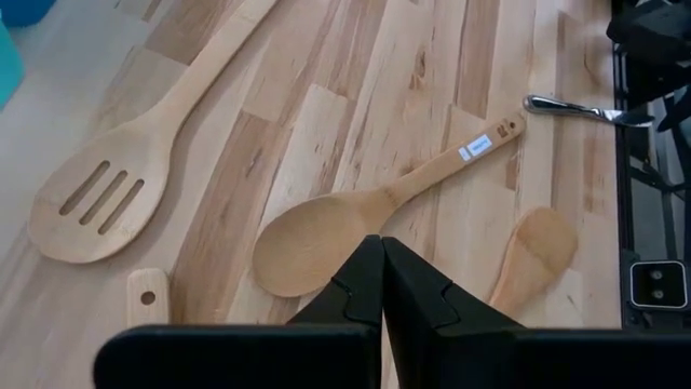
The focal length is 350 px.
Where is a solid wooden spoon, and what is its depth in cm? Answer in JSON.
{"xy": [147, 280], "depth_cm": 21.8}
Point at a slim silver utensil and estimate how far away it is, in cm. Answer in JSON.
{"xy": [538, 104], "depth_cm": 38.1}
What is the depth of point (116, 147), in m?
0.234
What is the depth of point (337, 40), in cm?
32.2
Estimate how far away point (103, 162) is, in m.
0.229
